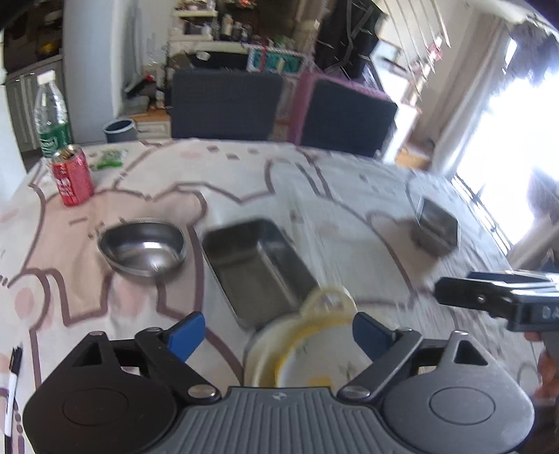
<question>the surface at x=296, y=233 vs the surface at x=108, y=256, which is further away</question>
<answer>the surface at x=296, y=233</answer>
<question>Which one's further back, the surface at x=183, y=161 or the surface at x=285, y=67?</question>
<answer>the surface at x=285, y=67</answer>
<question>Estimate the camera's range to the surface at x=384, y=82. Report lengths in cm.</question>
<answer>approximately 174.9 centimetres</answer>
